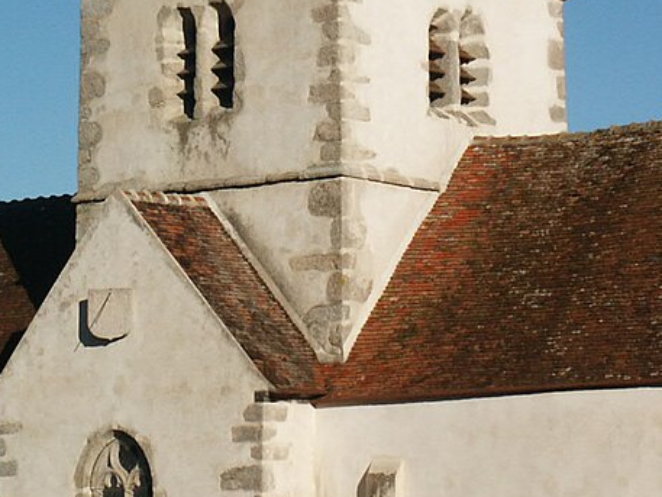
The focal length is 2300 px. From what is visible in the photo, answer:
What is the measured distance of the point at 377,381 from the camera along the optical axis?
1074 inches

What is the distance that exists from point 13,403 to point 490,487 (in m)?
6.45

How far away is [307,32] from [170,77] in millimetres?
2336

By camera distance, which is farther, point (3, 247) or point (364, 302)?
point (3, 247)

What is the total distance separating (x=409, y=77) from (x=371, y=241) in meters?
2.25

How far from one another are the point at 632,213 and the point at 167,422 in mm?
6063

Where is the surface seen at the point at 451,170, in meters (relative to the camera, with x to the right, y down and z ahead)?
(1.56, -1.01, 29.80)

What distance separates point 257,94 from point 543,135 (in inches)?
153

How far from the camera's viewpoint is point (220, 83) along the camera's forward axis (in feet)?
97.1

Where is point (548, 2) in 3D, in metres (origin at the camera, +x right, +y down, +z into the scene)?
(2.96, -3.35, 31.27)

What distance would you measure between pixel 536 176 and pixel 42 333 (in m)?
6.50

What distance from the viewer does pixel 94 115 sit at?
30.4 meters

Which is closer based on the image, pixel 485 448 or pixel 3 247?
pixel 485 448

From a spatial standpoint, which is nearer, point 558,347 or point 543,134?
point 558,347

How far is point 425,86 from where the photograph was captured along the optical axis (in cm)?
2939

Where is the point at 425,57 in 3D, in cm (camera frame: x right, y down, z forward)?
(121, -245, 2942)

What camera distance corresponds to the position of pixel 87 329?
92.4 feet

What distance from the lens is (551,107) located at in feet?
102

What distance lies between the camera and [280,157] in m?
28.8

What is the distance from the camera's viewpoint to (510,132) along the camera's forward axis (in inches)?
1204

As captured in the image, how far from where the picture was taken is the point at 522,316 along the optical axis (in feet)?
88.1
